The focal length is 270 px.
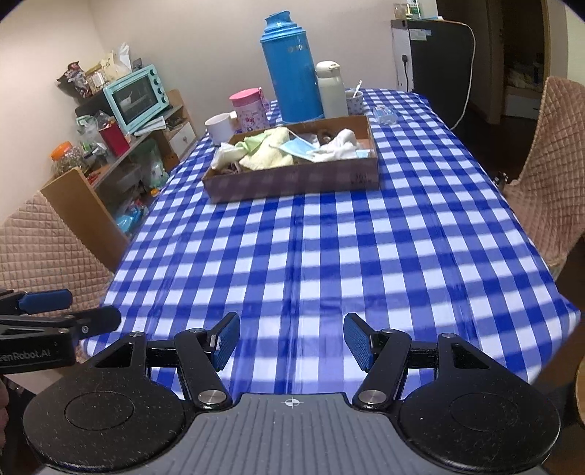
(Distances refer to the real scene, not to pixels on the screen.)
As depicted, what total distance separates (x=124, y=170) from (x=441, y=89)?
1564 millimetres

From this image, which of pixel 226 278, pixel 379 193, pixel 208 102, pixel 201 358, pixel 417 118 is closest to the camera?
pixel 201 358

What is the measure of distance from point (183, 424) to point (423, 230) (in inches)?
16.13

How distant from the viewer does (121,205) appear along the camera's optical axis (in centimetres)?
114.6

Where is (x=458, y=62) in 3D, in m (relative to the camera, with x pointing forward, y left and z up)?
(0.782, -0.706, 0.806)

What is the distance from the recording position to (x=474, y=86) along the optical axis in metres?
2.032

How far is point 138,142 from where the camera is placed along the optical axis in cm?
102.0

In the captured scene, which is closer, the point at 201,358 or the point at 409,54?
the point at 201,358

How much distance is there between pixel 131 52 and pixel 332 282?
1.726 m

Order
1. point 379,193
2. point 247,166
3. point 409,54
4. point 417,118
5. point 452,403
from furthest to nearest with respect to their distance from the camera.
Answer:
point 409,54 > point 417,118 > point 247,166 > point 379,193 > point 452,403

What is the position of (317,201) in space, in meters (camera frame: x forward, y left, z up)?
(0.480, -0.045, 0.091)

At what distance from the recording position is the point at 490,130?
6.406 feet

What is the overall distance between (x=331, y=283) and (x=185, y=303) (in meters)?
0.219

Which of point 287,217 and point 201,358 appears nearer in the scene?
point 201,358

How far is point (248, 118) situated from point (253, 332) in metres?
0.627

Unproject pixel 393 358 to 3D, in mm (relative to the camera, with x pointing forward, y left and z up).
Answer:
(74, -31, -32)

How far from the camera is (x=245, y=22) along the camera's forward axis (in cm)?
100.0

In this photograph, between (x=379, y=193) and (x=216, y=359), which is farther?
(x=379, y=193)

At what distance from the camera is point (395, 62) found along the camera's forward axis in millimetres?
1083

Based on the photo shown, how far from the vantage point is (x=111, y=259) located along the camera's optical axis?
3.241ft

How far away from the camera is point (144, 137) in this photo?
1.054 m

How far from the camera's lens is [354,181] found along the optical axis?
1.520 ft

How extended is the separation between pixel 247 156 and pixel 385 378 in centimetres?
56.5
